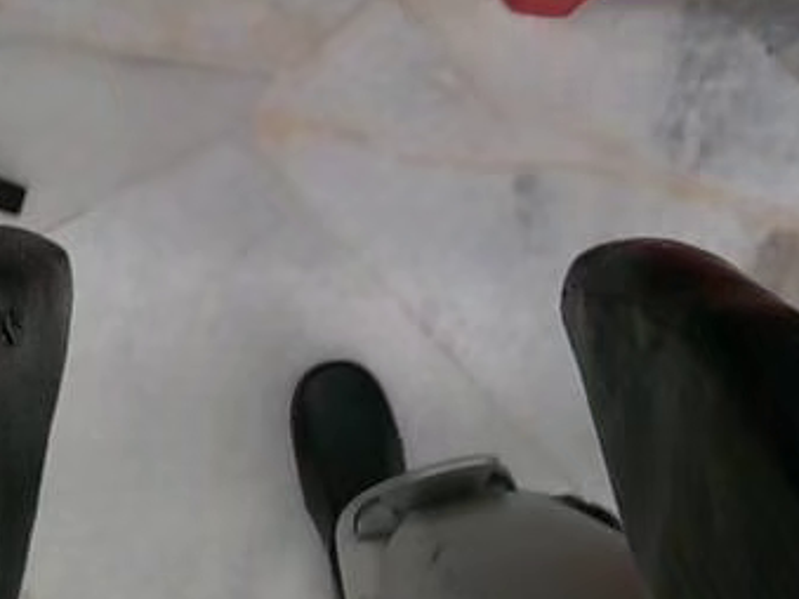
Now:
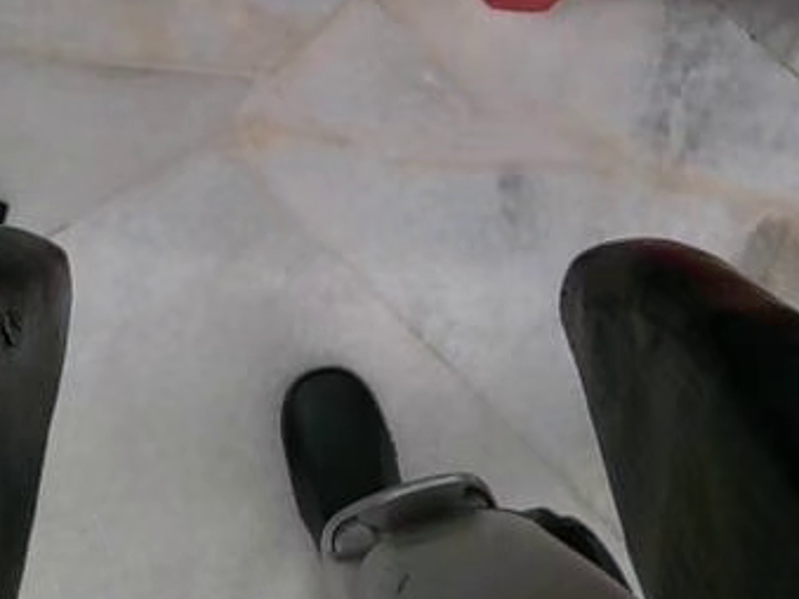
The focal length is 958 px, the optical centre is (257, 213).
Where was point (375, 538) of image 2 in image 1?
[399, 519]
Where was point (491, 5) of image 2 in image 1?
[512, 9]
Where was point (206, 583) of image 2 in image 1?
[210, 571]
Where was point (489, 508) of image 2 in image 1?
[514, 493]
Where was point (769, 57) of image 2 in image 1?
[785, 71]
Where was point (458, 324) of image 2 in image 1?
[469, 322]
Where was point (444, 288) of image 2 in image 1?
[456, 287]
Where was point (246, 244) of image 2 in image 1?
[261, 235]
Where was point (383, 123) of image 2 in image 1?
[401, 121]
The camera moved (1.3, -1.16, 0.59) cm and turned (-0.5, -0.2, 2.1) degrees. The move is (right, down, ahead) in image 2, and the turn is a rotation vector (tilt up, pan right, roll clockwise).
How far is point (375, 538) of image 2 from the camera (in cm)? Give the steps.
Match in image 1: (399, 519)
Lens distortion: small
With the camera's turn undone = (399, 519) rotated by (0.5, 0.2, -2.1) degrees = (413, 505)
Shift in x = 413 - 375 = 38 px
Pixels from centre = 413 - 257 = 156 px
Depth = (focal length * move right - pixels from centre * move ahead) / shift = (958 * 1.3 - 156 * 0.59) / 38 = (1245.4 - 92.04) / 38 = 1153.36 / 38 = 30.4 cm
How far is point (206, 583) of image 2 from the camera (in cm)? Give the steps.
Match in image 1: (210, 571)
Lens distortion: small
With the camera's turn undone = (210, 571) rotated by (0.5, 0.2, -2.1) degrees = (226, 563)
Shift in x = 226 - 206 = 20 px
Pixels from centre = 226 - 257 = -31 px
Depth = (focal length * move right - pixels from centre * move ahead) / shift = (958 * 1.3 - (-31) * 0.59) / 20 = (1245.4 - (-18.29)) / 20 = 1263.69 / 20 = 63.2 cm
